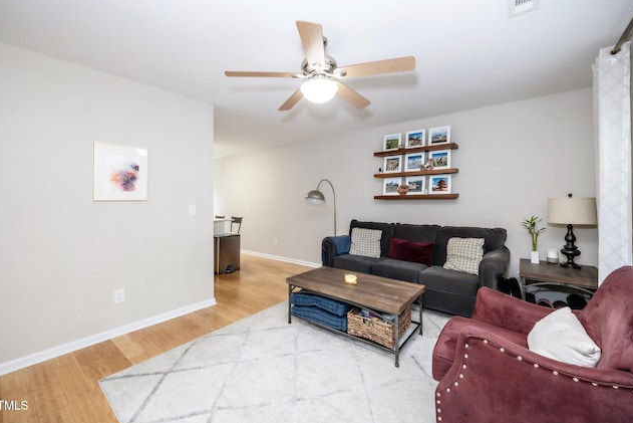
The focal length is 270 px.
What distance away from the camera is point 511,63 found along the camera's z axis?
229 centimetres

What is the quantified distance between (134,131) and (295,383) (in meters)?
2.65

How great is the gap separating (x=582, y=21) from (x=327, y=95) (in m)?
1.75

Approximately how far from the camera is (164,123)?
2.81 metres

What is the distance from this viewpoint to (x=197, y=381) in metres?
1.83

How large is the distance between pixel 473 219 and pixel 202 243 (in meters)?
3.43

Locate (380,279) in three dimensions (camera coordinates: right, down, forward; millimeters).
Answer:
(622, 660, 2594)

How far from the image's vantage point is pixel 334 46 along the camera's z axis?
201cm

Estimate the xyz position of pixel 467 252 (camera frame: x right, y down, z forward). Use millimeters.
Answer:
(1690, 457, 2986)

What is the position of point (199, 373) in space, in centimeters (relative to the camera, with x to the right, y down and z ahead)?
(-84, 115, 191)

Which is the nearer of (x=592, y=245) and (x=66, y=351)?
(x=66, y=351)

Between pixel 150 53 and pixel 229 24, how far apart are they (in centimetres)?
82

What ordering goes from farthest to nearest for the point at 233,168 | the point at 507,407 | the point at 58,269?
the point at 233,168
the point at 58,269
the point at 507,407

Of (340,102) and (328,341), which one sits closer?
(328,341)

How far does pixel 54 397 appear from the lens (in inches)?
66.5

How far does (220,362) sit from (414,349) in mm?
1557

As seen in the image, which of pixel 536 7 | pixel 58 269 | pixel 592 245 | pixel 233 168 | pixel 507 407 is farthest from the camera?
pixel 233 168

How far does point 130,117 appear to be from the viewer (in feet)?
8.43

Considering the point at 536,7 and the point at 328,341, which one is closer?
the point at 536,7

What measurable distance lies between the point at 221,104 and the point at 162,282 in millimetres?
2124

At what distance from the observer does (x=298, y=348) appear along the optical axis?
223cm

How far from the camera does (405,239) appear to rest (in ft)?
12.0

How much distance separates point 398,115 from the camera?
3573 millimetres
